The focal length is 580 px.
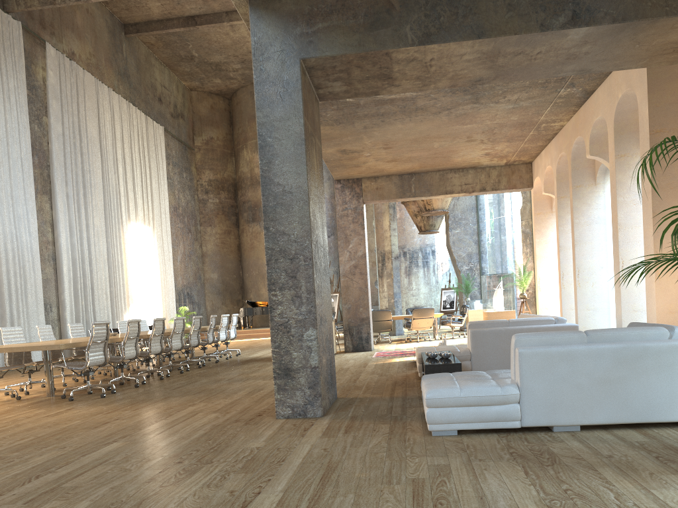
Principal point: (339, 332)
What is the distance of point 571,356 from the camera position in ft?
13.7

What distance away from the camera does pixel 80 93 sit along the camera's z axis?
17202mm

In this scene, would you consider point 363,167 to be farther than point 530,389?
Yes

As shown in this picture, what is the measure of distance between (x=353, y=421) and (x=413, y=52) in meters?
3.36

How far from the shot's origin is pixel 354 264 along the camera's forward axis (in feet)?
42.6

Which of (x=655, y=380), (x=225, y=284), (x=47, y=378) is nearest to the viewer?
(x=655, y=380)

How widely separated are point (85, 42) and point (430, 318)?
13.7m

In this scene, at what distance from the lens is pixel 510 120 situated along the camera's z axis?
938 centimetres

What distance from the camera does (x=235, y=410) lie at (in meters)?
6.06

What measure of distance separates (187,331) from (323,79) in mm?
6852

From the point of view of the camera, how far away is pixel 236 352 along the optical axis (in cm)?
1532

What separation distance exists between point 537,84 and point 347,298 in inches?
248

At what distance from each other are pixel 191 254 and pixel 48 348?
19274 millimetres

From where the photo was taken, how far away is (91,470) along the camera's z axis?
3.93 meters

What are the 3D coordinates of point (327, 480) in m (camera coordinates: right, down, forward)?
(-0.07, 0.86, 3.37)

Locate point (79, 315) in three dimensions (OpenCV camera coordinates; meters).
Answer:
(-7.35, -0.48, 16.49)

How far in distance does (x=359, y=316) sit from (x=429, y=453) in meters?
9.24

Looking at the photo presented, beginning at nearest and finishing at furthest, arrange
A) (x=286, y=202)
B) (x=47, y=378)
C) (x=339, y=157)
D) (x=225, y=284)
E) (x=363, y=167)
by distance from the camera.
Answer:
(x=286, y=202) → (x=47, y=378) → (x=339, y=157) → (x=363, y=167) → (x=225, y=284)

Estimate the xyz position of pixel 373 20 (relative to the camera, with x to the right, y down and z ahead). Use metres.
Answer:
(0.30, -2.77, 5.16)

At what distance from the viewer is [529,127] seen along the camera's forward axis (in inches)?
388

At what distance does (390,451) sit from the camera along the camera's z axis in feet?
13.0

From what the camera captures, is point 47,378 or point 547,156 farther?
point 547,156

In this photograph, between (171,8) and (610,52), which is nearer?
(610,52)
